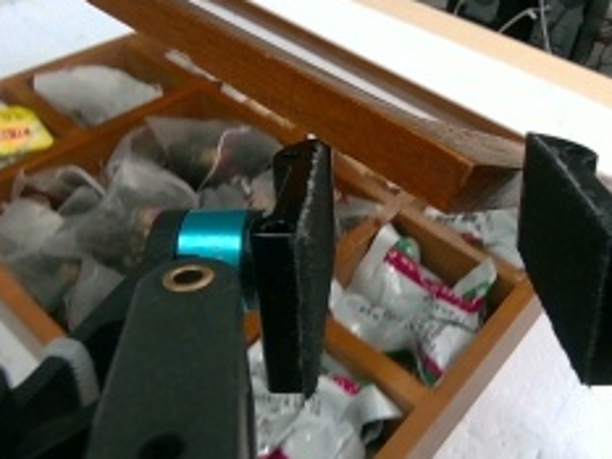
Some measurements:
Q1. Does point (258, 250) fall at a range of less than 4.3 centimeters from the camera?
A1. no

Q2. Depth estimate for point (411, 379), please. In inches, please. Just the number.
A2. 7.0

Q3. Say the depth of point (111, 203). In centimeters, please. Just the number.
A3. 23.8

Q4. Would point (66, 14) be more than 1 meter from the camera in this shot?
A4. no

